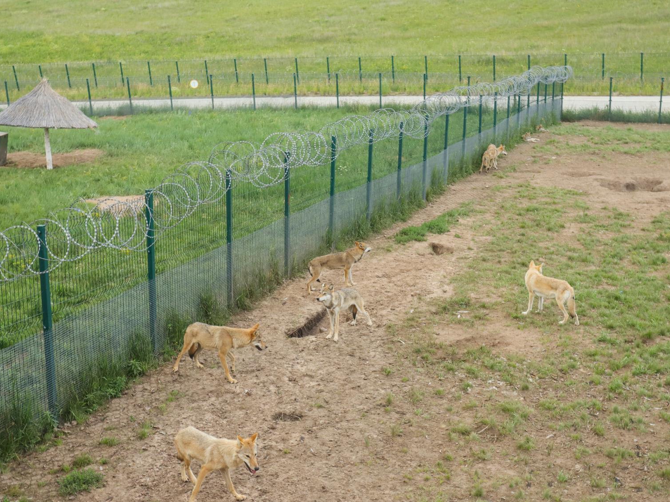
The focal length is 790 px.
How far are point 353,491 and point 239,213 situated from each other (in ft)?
21.2

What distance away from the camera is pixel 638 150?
2455 cm

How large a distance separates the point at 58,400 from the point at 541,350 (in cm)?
630

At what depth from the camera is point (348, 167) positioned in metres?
17.5

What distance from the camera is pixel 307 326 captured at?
12048mm

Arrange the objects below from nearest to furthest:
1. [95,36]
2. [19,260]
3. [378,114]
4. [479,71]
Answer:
[19,260] < [378,114] < [479,71] < [95,36]

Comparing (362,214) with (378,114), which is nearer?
(362,214)

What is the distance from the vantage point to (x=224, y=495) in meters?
7.63

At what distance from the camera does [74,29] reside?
71.4 m

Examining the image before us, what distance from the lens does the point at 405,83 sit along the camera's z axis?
146 ft

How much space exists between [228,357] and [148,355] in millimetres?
1049

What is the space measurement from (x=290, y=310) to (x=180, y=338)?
2160 millimetres

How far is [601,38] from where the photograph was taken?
5856 cm

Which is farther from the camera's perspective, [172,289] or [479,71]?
[479,71]

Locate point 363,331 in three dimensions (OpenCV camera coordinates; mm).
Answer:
(429, 1195, 11749)

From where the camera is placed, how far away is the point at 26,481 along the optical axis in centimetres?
774

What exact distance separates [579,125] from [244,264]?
838 inches

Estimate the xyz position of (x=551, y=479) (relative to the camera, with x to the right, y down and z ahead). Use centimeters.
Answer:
(216, 229, 789)

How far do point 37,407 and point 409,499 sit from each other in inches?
162

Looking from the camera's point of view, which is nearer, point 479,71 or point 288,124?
point 288,124

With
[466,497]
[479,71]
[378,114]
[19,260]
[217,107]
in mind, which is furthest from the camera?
[479,71]

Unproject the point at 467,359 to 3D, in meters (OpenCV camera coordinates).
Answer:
(1.79, 1.47, 10.66)

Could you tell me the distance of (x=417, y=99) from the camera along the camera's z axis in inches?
1523
